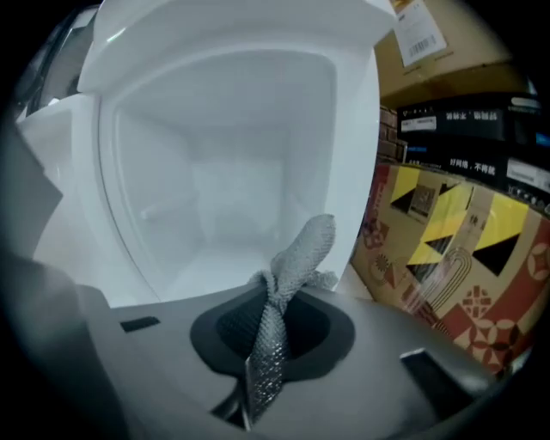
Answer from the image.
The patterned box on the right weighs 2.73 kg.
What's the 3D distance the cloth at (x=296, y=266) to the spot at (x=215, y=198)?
approx 220 mm

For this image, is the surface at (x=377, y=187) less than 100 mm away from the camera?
No.

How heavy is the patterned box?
2.73 kg

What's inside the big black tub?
The tub is white, and looks empty.

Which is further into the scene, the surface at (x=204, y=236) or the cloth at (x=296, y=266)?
The surface at (x=204, y=236) is the more distant one.

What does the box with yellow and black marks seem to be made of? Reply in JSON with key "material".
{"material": "cardboard"}

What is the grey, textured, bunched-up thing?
It looks like a piece of cloth held by the gripper.

